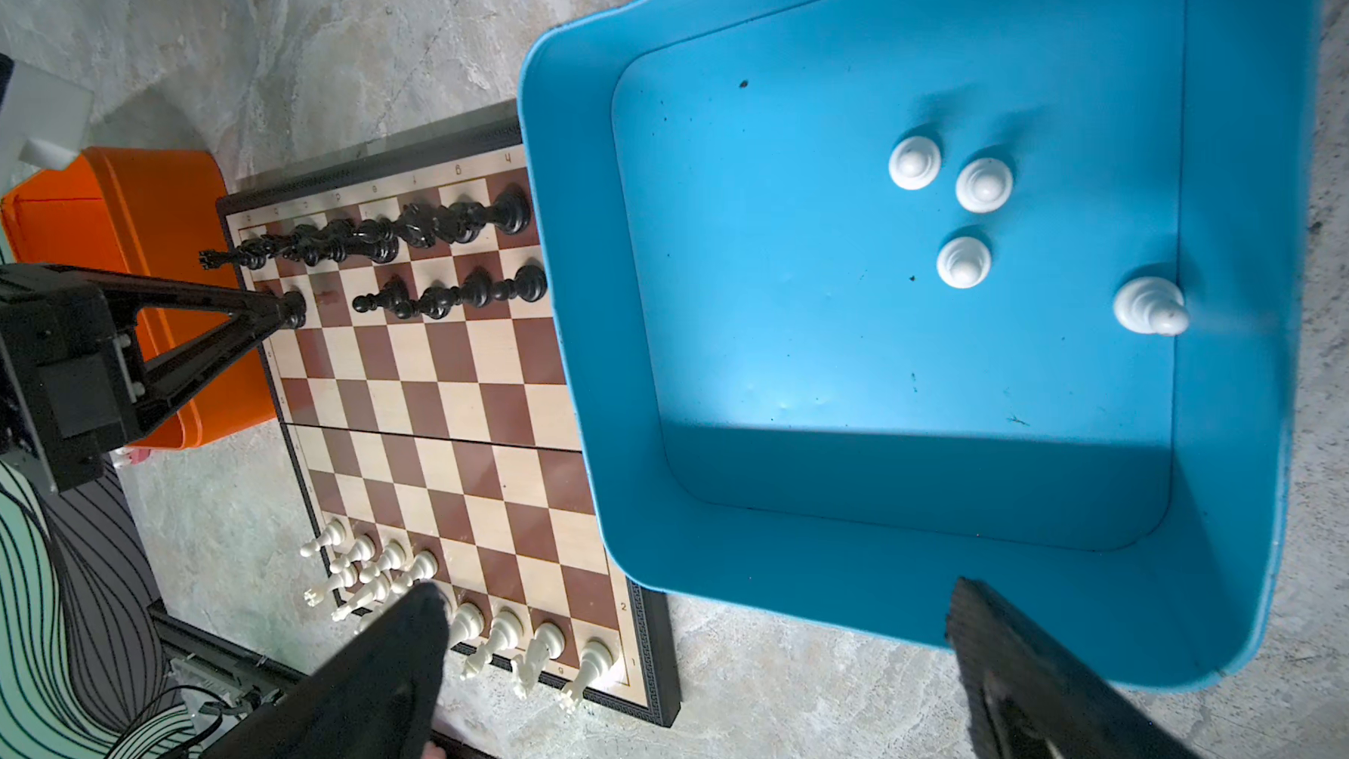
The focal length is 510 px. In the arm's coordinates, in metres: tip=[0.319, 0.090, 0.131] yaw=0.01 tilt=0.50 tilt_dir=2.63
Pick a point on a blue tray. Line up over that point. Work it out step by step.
Blue tray: at (853, 431)
Going straight down, the gripper lands at: (819, 389)
Offset right in the image ~ 0.014 m
Offset up in the image ~ -0.014 m
Image right, in the arm's axes = (cos(yaw), sin(yaw)) = (cos(0.01), sin(0.01)) = (1.000, 0.010)
Image up, in the arm's axes = (-sin(yaw), cos(yaw)) = (-0.010, 1.000)
Move = offset right * image right + offset up * image up = 0.014 * (1.000, 0.010) + (-0.014) * (-0.010, 1.000) = (0.014, -0.014) m
Target = tip + move = (0.319, 0.090) + (0.014, -0.014) = (0.333, 0.076) m
Length of the move = sqrt(0.014**2 + (-0.014)**2) = 0.01980 m
Lined up to begin with (within 0.02 m)? 0.01980 < 0.02, so yes
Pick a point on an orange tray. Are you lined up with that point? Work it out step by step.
Orange tray: at (123, 214)
Going straight down, the gripper lands at: (819, 389)
Offset right in the image ~ -0.406 m
Offset up in the image ~ 0.058 m
Image right, in the arm's axes = (cos(yaw), sin(yaw)) = (cos(0.01), sin(0.01)) = (1.000, 0.010)
Image up, in the arm's axes = (-sin(yaw), cos(yaw)) = (-0.010, 1.000)
Move = offset right * image right + offset up * image up = -0.406 * (1.000, 0.010) + 0.058 * (-0.010, 1.000) = (-0.407, 0.054) m
Target = tip + move = (0.319, 0.090) + (-0.407, 0.054) = (-0.088, 0.144) m
Length of the move = sqrt((-0.407)**2 + 0.054**2) = 0.411 m
Lined up (within 0.02 m)? 0.411 >= 0.02, so no
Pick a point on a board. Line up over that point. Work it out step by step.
Board: at (430, 425)
Going straight down, the gripper lands at: (819, 389)
Offset right in the image ~ -0.212 m
Offset up in the image ~ -0.049 m
Image right, in the arm's axes = (cos(yaw), sin(yaw)) = (cos(0.01), sin(0.01)) = (1.000, 0.010)
Image up, in the arm's axes = (-sin(yaw), cos(yaw)) = (-0.010, 1.000)
Move = offset right * image right + offset up * image up = -0.212 * (1.000, 0.010) + (-0.049) * (-0.010, 1.000) = (-0.212, -0.051) m
Target = tip + move = (0.319, 0.090) + (-0.212, -0.051) = (0.107, 0.039) m
Length of the move = sqrt((-0.212)**2 + (-0.051)**2) = 0.218 m
Lined up to begin with (within 0.02 m)? 0.218 >= 0.02, so no
